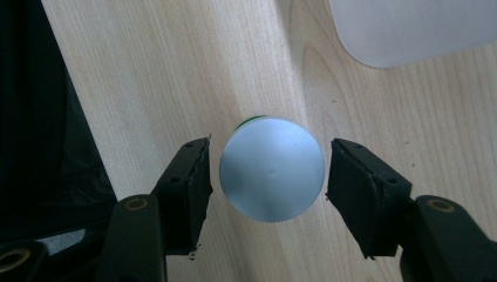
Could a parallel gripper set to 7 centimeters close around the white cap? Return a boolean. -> True
